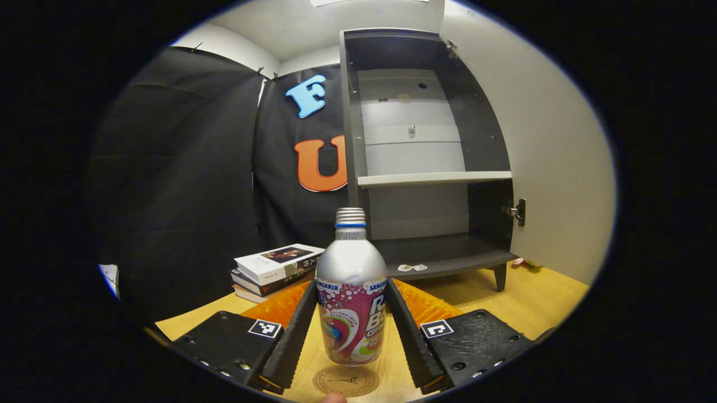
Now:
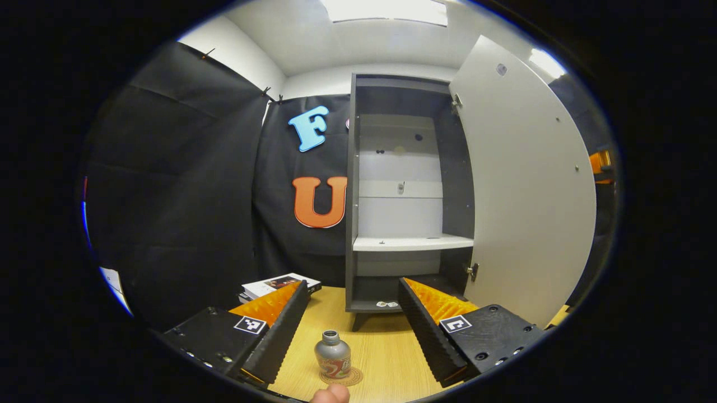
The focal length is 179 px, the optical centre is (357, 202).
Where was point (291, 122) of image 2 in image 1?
[288, 93]
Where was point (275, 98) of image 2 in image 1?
[270, 76]
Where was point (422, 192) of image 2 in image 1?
[435, 136]
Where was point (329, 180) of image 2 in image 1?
[333, 140]
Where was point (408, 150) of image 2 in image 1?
[413, 96]
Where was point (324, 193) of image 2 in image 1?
[328, 154]
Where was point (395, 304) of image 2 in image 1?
[423, 268]
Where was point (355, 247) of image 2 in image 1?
[361, 181]
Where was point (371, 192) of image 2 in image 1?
[378, 139]
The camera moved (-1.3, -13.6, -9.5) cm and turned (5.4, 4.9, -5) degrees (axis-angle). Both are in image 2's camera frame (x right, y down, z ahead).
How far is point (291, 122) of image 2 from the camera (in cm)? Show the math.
Match in image 1: (288, 93)
Lens distortion: too large to triangulate
Depth ~ 96.3 cm
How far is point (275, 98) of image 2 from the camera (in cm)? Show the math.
Match in image 1: (270, 76)
Lens distortion: too large to triangulate
Depth ~ 100.0 cm
